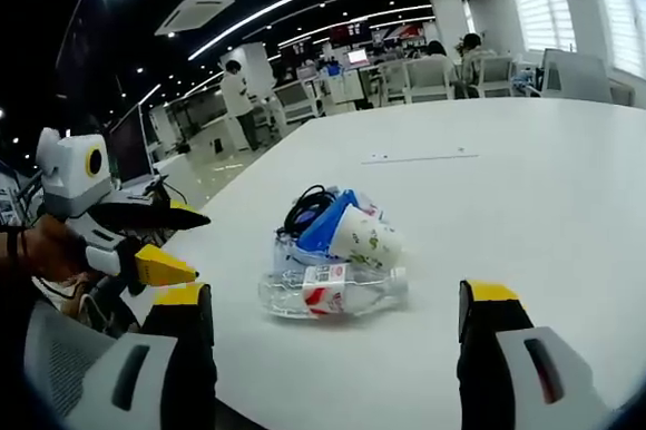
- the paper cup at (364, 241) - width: 5.7 cm
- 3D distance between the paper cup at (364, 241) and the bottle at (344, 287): 6.1 cm
